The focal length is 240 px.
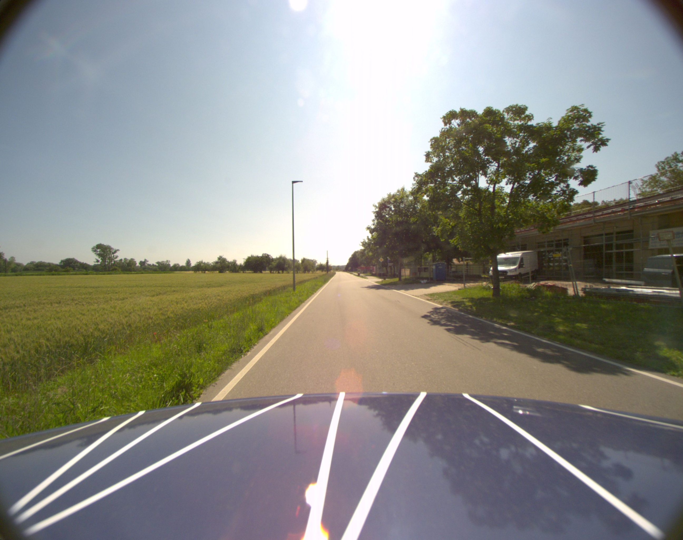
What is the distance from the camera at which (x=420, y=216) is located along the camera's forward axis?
24.6 m

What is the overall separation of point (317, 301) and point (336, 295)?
258cm

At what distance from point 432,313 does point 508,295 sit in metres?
4.59

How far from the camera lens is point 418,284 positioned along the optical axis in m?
22.4

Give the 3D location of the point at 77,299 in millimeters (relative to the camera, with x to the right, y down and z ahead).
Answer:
(-12461, 1278, 11263)

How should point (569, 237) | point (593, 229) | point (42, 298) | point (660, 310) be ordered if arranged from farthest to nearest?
point (569, 237) → point (593, 229) → point (42, 298) → point (660, 310)

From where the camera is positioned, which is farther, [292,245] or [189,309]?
[292,245]

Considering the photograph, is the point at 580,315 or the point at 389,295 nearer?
the point at 580,315

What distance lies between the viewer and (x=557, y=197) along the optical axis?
27.8 ft

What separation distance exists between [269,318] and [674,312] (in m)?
10.7

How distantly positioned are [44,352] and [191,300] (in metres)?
6.02

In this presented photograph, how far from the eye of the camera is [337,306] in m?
11.2

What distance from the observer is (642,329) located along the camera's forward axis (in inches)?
216

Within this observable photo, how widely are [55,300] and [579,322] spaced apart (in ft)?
69.3

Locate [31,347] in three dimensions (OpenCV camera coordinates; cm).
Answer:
(-523, 126, 404)

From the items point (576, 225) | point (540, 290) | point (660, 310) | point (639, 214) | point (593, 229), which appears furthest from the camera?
point (593, 229)

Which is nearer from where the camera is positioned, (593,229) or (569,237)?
(593,229)

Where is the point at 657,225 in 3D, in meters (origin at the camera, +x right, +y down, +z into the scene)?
(19.91, -2.97, 15.16)

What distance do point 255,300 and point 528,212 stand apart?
1274 centimetres

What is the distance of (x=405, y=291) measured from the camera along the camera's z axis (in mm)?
17846

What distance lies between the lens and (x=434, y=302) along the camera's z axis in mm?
12484

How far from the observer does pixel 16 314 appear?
7794 mm

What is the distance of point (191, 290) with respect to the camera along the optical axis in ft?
53.0
